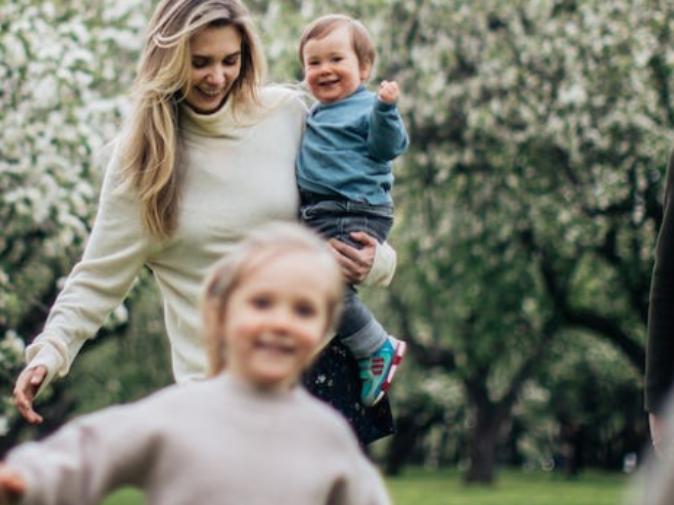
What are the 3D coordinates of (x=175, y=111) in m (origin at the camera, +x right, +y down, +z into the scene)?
(-0.49, -0.43, 4.63)

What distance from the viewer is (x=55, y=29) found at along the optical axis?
14.7 metres

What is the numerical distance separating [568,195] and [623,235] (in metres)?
0.88

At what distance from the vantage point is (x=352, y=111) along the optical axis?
15.9 ft

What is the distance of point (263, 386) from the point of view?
2879 mm

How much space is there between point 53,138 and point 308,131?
10.1 metres

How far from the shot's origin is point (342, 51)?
492 centimetres

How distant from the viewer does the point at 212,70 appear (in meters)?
4.53

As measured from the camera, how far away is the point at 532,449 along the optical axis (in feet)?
173

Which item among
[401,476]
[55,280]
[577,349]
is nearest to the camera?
[55,280]

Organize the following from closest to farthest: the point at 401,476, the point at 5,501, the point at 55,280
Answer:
1. the point at 5,501
2. the point at 55,280
3. the point at 401,476

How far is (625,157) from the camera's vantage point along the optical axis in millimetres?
17961

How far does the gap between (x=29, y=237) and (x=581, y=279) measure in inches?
414

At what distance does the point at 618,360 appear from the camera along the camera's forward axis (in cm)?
3452

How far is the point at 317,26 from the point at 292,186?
0.61 metres

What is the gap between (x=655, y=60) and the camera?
16633 millimetres

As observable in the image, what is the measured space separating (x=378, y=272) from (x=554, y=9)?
44.4 ft

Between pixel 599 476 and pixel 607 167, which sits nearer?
pixel 607 167

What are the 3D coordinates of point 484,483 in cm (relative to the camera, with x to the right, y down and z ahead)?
(355, 558, 3675)

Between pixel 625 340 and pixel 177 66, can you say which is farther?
pixel 625 340

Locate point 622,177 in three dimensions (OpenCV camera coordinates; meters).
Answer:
(3.43, -0.90, 18.29)

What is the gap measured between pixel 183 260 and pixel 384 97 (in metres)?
0.78

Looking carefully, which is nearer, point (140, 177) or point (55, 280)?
point (140, 177)
